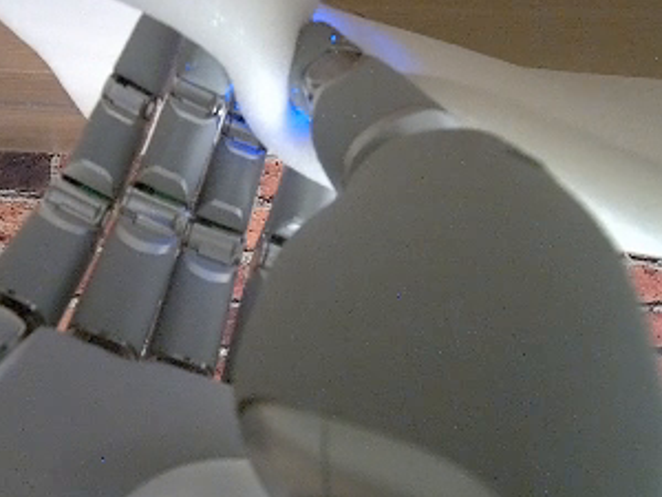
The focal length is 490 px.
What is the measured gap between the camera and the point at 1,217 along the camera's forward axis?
62.3 cm

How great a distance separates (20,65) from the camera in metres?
0.324

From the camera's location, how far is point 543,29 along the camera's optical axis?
1.081 feet

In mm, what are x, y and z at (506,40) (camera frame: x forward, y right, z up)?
(341, 105, 121)

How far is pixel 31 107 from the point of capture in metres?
0.427

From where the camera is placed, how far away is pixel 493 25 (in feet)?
1.039

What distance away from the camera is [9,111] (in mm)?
436

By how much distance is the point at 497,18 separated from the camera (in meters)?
0.308

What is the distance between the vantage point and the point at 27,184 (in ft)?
2.081

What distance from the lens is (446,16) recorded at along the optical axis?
299mm
